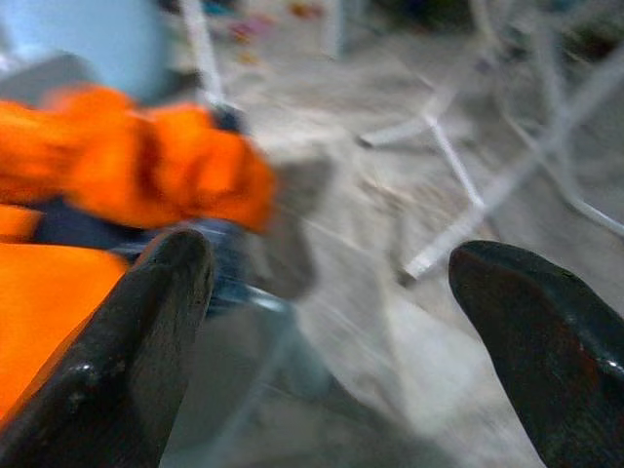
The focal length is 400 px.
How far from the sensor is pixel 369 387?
81.8 cm

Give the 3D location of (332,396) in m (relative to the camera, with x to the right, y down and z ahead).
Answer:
(0.034, 0.333, 0.819)

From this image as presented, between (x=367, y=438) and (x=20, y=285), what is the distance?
723 millimetres

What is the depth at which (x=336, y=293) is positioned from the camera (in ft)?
3.124

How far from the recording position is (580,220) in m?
1.033

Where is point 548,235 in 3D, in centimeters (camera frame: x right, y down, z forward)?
(58.8, 0.3, 100.9)

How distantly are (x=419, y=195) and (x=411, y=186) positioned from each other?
0.041 metres

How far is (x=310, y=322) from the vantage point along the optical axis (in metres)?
0.911

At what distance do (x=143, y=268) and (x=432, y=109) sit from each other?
1.198 meters

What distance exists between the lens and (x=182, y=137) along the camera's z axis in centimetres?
29.4

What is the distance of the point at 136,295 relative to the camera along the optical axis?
6.6 cm

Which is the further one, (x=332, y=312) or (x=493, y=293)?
(x=332, y=312)

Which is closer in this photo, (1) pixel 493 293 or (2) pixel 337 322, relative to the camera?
(1) pixel 493 293

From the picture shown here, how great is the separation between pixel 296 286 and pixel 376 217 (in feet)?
0.994

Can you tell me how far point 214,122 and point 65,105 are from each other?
10.4 cm

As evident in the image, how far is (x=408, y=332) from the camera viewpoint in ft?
2.877

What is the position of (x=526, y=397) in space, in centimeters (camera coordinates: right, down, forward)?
(3.9, 3.1, 7.5)

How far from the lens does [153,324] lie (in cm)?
6.4

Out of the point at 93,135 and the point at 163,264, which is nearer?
the point at 163,264

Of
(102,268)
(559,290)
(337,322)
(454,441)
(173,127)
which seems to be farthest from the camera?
(337,322)

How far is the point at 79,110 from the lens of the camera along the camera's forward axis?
0.907ft

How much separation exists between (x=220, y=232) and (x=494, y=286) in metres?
0.220

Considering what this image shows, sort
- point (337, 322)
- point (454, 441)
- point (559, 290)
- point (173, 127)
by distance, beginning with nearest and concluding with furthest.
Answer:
point (559, 290) < point (173, 127) < point (454, 441) < point (337, 322)
